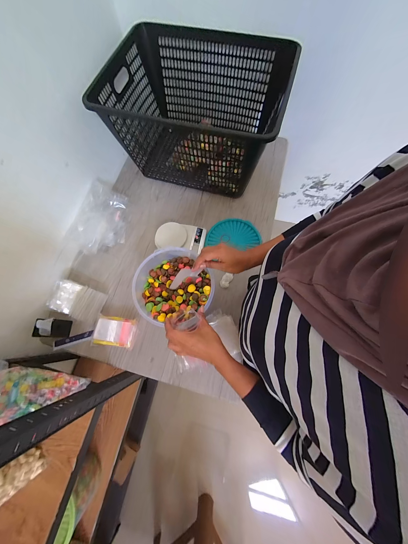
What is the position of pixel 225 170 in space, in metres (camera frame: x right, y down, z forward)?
(0.071, -0.334, 0.636)

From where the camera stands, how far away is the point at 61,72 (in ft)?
2.57

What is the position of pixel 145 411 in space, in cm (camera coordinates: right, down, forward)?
(-37.2, 89.1, 124.1)

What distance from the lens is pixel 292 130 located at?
0.91m

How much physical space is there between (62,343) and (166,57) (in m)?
1.06

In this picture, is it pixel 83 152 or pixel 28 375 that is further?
pixel 83 152

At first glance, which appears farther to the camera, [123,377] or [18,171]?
[18,171]

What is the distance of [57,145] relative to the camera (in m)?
0.97

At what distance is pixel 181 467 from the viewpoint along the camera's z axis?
4.642 feet

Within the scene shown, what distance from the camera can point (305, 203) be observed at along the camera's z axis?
1.26 m

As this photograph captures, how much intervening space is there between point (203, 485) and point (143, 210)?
6.481 ft

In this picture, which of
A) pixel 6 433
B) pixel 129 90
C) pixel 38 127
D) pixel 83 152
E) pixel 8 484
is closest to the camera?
pixel 6 433

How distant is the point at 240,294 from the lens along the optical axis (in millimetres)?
676

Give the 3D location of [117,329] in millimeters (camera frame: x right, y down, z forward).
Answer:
(-271, 180, 610)

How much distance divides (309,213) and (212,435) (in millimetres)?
2041

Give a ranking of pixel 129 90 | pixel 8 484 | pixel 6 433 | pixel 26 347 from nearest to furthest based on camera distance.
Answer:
pixel 6 433 < pixel 8 484 < pixel 26 347 < pixel 129 90

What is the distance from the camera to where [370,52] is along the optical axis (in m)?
0.57

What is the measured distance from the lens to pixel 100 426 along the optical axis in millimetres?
795

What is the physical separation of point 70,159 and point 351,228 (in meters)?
1.29

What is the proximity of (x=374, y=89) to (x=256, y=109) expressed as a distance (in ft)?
1.29

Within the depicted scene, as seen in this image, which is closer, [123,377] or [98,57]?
[123,377]

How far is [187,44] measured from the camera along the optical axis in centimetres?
65.4

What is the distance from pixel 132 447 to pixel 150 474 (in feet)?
1.60
